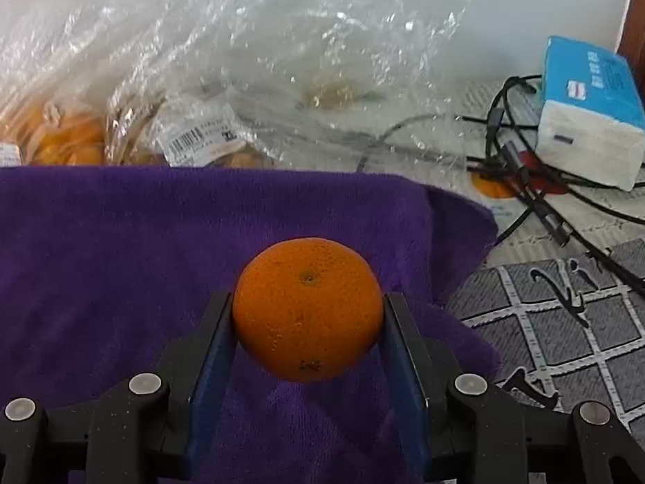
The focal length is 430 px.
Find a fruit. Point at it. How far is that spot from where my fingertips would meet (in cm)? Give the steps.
Where the fingertips would meet: at (311, 311), depth ≈ 12.9 cm
Fruit: at (308, 303), depth ≈ 10.1 cm
Forward = object depth - fingertip depth = 10.1 - 12.9 = -2.8 cm
Right of the fingertips ≈ -0.1 cm
Down from the fingertips ≈ -1.0 cm
Straight-line distance = sqrt(forward^2 + right^2 + down^2) = sqrt((-2.8)^2 + (-0.1)^2 + (-1.0)^2) = 3.0 cm
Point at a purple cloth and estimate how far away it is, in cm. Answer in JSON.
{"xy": [66, 274], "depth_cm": 23.5}
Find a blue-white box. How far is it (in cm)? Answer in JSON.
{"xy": [593, 131], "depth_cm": 25.2}
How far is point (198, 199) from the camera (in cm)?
25.1
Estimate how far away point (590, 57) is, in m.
0.302
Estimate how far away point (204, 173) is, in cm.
24.7
